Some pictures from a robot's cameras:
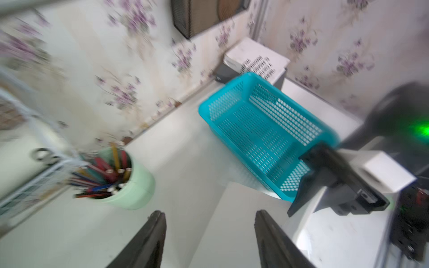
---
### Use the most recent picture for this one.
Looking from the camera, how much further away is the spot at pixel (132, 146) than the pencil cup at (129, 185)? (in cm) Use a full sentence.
From the camera, the spot at pixel (132, 146) is more distant than the pencil cup at (129, 185) by 20.0 centimeters.

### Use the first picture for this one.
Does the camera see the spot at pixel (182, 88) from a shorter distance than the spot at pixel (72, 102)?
No

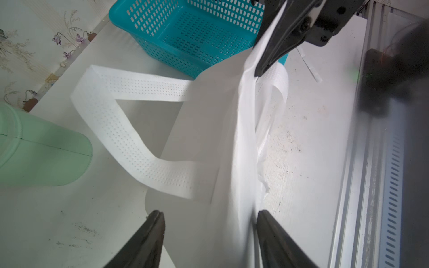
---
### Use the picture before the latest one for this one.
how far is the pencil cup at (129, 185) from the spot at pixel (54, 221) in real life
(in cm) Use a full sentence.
The straight-line distance between the spot at pixel (54, 221) and the pencil cup at (129, 185) is 28.4 centimeters.

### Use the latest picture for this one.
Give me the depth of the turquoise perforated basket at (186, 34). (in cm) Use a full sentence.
The distance between the camera and the turquoise perforated basket at (186, 34) comes out to 42.4 centimeters.

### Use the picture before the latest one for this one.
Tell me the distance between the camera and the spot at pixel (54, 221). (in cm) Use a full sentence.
The spot at pixel (54, 221) has a depth from the camera of 38.9 centimeters.

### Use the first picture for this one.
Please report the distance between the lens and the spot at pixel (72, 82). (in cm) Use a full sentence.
The z-distance from the camera to the spot at pixel (72, 82) is 33.9 centimeters.

